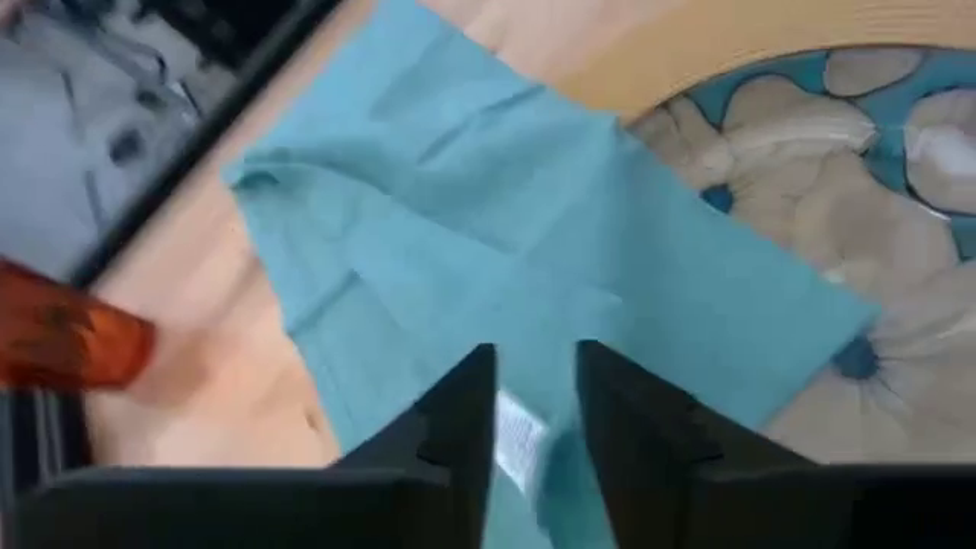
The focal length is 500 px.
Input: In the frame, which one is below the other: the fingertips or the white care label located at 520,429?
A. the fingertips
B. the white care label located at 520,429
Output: B.
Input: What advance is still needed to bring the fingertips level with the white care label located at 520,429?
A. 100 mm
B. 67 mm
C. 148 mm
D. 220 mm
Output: B.
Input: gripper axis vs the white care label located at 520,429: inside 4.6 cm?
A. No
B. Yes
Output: A.
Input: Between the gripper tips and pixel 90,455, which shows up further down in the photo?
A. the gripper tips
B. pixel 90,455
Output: B.
